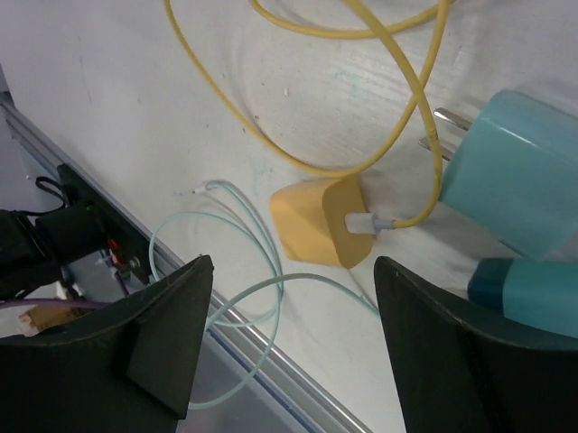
If this photo were mirrored by mistake, on which side of the yellow charger at x=321, y=221 would the teal plug at x=515, y=170 appear, right or left?
left

Claim one: the yellow charger at x=321, y=221 sits left of the teal plug at x=515, y=170. Claim two: the yellow charger at x=321, y=221 sits right of the teal plug at x=515, y=170. Which claim is false, the first claim or the second claim?
the second claim

